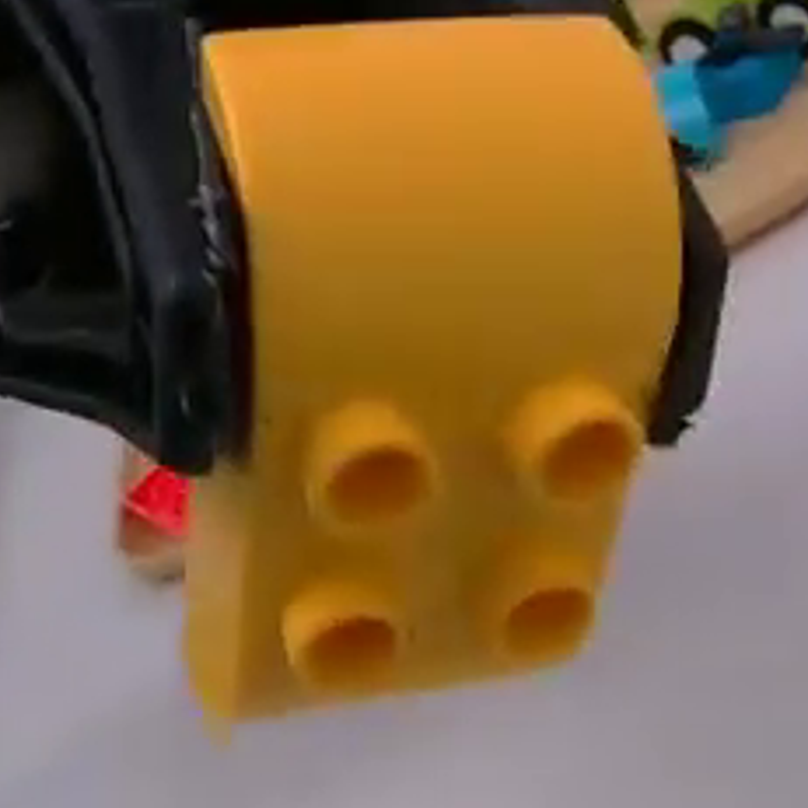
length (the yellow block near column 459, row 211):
0.05m
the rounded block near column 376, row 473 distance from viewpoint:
0.10m
